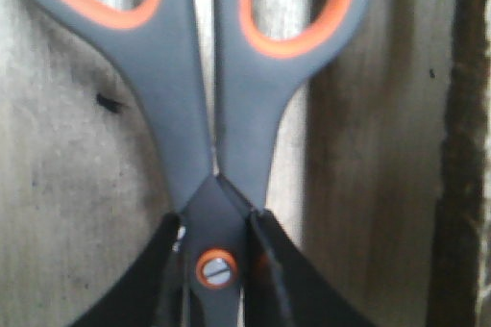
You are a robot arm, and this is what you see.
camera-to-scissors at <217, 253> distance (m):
0.110
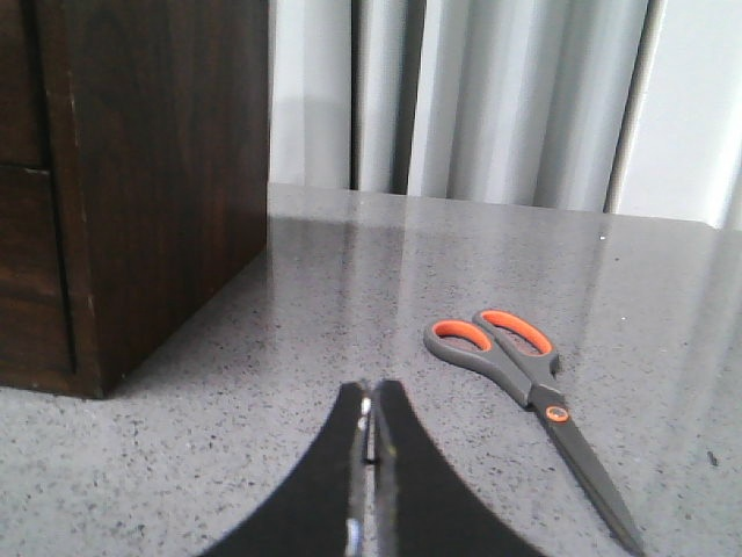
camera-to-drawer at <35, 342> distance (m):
0.272
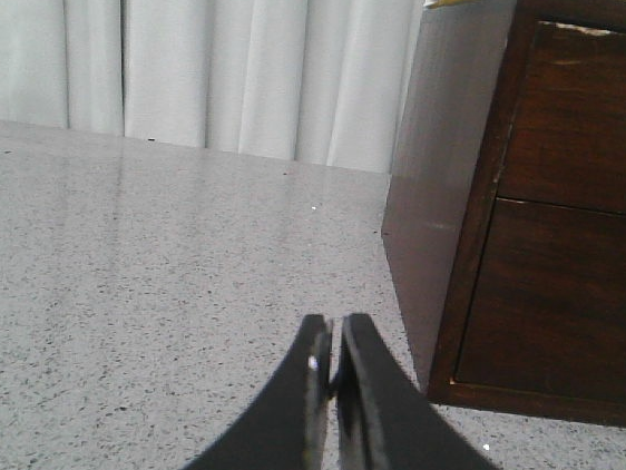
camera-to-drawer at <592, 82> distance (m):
0.240
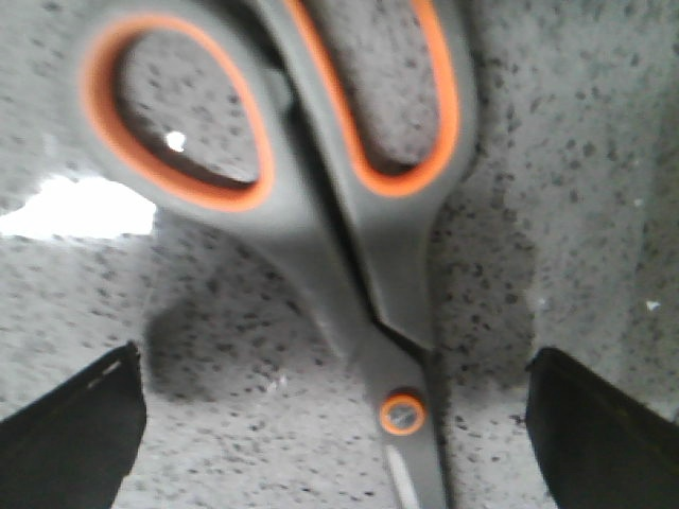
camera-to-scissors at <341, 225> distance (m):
0.112
